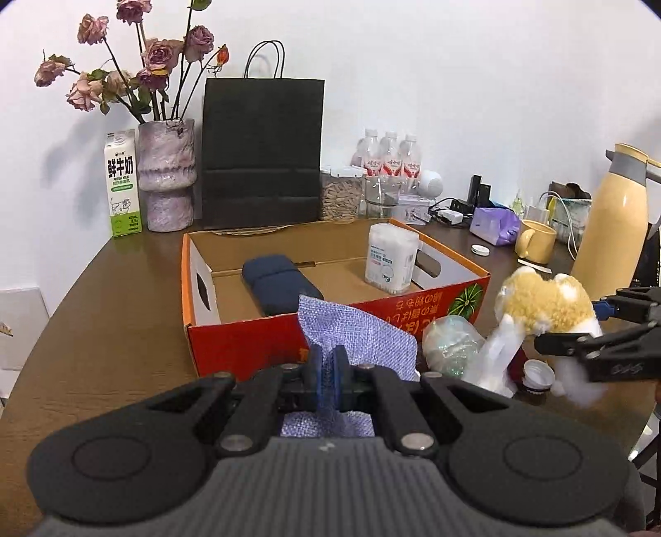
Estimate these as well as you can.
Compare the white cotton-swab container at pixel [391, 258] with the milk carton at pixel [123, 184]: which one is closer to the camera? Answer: white cotton-swab container
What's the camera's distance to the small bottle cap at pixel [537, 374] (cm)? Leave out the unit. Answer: 25.1
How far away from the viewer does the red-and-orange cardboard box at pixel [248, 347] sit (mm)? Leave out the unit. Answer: 236
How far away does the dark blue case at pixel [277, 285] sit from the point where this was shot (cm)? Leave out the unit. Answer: 36.9
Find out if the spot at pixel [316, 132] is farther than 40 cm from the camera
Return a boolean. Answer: true
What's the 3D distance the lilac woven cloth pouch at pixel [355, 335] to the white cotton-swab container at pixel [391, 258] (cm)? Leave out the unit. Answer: 25.8
